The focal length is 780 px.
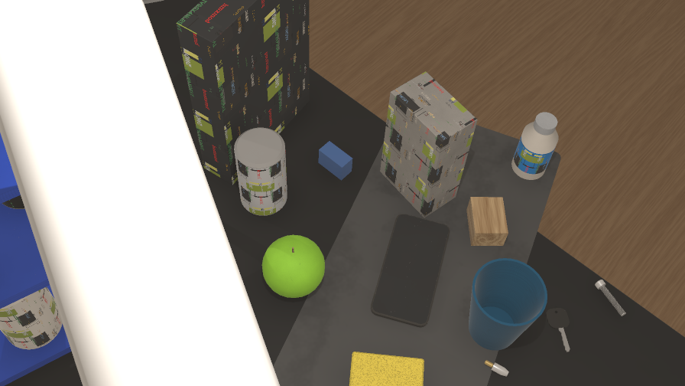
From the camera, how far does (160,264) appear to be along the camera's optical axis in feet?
0.806

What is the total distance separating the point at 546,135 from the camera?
1.073m

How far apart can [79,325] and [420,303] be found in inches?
31.47

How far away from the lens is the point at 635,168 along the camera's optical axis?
7.396 ft

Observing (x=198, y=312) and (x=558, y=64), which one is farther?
(x=558, y=64)

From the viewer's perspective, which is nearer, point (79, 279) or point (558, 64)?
point (79, 279)

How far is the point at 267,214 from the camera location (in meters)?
1.088

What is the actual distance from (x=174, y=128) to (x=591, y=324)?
34.13 inches

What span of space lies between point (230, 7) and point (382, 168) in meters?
0.340

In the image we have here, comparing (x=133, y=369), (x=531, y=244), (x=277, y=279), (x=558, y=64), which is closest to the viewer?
(x=133, y=369)

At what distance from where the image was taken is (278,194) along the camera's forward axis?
3.490 feet

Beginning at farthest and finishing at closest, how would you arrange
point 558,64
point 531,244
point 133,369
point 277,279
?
point 558,64 → point 531,244 → point 277,279 → point 133,369

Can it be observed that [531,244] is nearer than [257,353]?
No

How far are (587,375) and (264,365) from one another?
32.02 inches

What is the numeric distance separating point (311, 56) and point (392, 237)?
1.472 m

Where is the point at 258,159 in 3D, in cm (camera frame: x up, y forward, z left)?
(4.2, 99.8, 10.7)

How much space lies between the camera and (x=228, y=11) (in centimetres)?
91.0

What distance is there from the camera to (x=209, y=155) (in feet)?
3.595

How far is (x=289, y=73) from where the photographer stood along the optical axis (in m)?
1.101

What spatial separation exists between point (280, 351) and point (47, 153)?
76.6 cm

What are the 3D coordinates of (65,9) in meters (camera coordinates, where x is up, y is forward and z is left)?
(0.060, 0.255, 0.090)

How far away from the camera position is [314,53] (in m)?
2.458

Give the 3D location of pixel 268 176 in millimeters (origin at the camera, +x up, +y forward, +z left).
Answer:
(21, 1015, 96)
